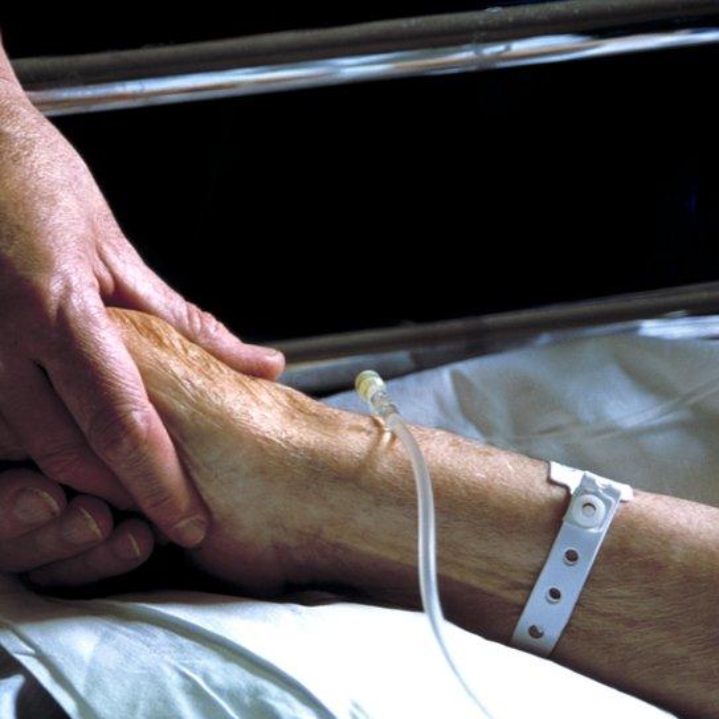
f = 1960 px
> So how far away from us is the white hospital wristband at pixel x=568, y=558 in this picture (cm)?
roughly 79 cm
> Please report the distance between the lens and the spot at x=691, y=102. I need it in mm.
roughly 1169 mm
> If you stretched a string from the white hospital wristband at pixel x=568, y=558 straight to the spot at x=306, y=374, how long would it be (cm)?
roughly 22 cm
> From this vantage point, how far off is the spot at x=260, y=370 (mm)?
roughly 854 mm
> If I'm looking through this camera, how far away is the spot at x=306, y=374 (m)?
roughly 0.98 m
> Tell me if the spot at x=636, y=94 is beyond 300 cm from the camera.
no
